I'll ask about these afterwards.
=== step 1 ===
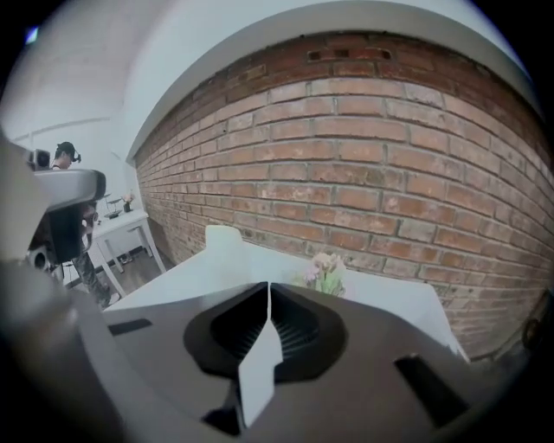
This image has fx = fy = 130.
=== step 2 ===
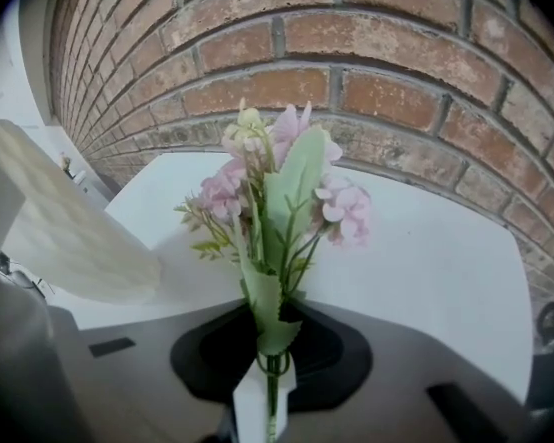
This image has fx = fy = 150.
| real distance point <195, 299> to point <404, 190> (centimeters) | 26.8 |
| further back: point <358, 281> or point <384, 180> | point <384, 180> |
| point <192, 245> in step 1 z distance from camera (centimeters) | 83.4 |
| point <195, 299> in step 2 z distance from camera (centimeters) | 11.9 |
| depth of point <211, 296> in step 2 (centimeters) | 11.9 |
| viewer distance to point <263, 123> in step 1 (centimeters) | 34.3 |
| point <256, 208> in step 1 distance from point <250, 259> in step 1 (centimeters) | 18.0 |
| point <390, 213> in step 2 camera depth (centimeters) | 14.6 |
